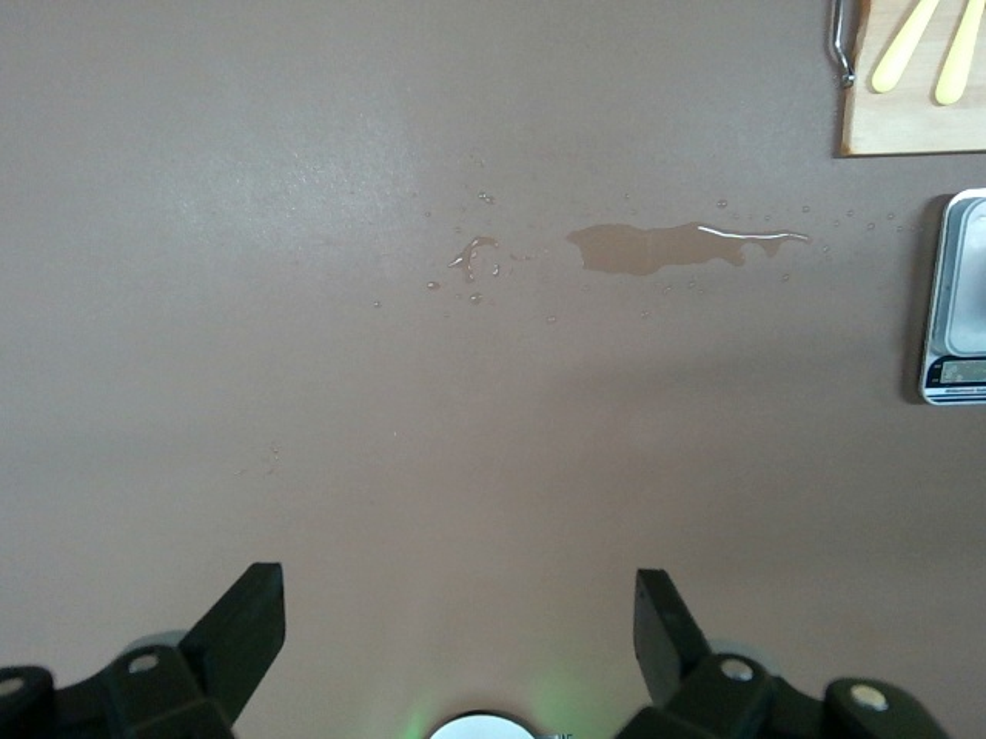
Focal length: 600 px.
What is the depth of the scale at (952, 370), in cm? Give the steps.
Physical size ≈ 19.5 cm
Edges: (952, 199), (952, 404)
Size in pixels = 404 - 199 = 205 px
Distance from the camera = focal length * physical size / size in pixels = 600 * 19.5 / 205 = 57.1 cm
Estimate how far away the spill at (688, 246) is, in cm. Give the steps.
Physical size ≈ 3.7 cm
Edges: (688, 223), (689, 263)
Size in pixels = sqrt((689 - 688)^2 + (263 - 223)^2) = 40 px
Distance from the camera = focal length * physical size / size in pixels = 600 * 3.7 / 40 = 55.5 cm
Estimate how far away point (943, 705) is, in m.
0.695
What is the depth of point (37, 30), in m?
0.523
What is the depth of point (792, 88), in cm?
53.2
